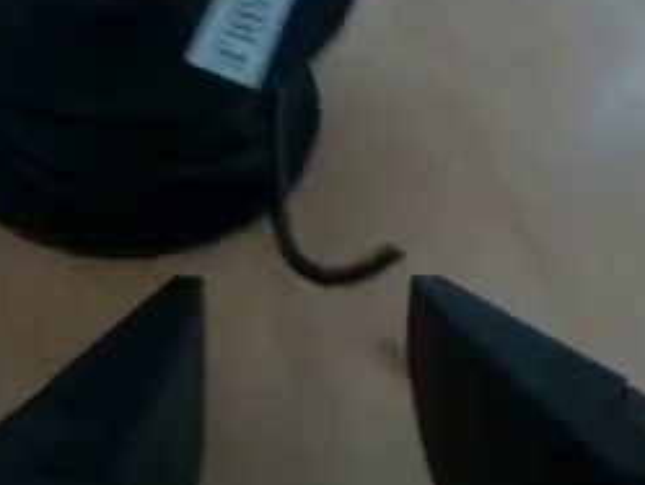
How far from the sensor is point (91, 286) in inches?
4.85

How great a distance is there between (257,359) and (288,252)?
0.019m

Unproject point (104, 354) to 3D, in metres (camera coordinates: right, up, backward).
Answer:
(-0.021, -0.011, -0.080)

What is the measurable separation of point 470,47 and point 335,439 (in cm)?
8.7

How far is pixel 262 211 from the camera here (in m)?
0.135

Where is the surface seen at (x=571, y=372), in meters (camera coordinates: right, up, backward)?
(0.022, -0.012, -0.082)

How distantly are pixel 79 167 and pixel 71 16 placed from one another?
2.2 cm

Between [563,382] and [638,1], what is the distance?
13.4 cm

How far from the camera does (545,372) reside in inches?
3.19

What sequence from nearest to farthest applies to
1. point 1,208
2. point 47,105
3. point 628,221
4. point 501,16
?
point 47,105, point 1,208, point 628,221, point 501,16

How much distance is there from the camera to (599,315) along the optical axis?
0.137 meters

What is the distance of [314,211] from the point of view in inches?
5.45

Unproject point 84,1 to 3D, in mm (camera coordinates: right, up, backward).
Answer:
(-32, 32, -108)

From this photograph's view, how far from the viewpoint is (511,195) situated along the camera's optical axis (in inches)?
5.84

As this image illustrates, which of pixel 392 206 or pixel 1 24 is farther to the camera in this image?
pixel 392 206

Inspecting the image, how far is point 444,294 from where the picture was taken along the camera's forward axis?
0.335 ft

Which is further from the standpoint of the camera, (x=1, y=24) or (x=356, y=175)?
(x=356, y=175)

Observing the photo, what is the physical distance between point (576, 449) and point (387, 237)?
72 mm

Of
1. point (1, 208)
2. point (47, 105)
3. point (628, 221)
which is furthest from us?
point (628, 221)

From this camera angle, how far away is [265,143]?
132mm

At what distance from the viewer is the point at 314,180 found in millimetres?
142

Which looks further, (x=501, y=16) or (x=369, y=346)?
(x=501, y=16)

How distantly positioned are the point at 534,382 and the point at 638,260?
2.96 inches
